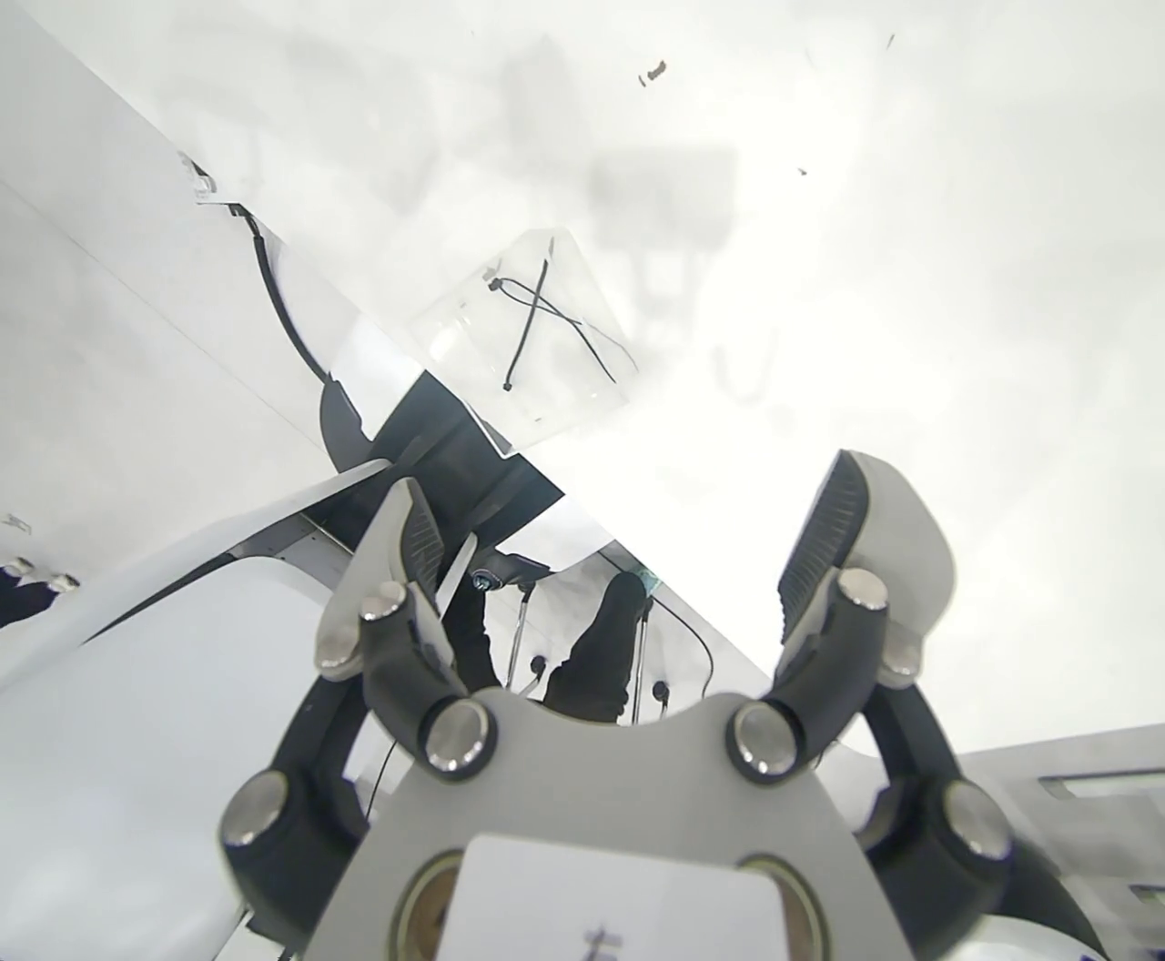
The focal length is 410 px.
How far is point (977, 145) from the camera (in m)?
0.163
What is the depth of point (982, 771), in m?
1.350
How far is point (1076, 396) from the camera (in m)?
0.197
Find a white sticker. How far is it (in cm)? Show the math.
Location: (523, 899)
Edge pixels: (453, 898), (779, 898)
Span in the image = 779 - 453 = 326 px
Real span ≈ 3.6 cm
Distance = focal length * real span / span in the image = 410 * 3.6 / 326 = 4.5 cm
